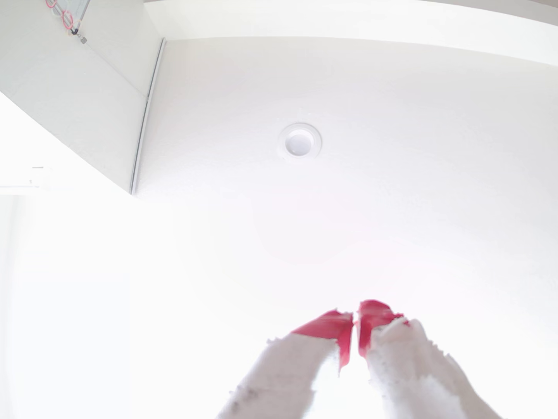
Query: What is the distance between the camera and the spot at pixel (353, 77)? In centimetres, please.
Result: 84.4 centimetres.
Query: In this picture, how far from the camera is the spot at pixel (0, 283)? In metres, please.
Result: 0.848 metres.
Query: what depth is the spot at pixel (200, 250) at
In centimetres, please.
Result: 80.8 centimetres.
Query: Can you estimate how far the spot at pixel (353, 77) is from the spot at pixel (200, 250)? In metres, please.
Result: 0.413 metres.
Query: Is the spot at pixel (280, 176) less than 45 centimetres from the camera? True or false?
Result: False.
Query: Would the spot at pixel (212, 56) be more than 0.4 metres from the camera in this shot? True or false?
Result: True.
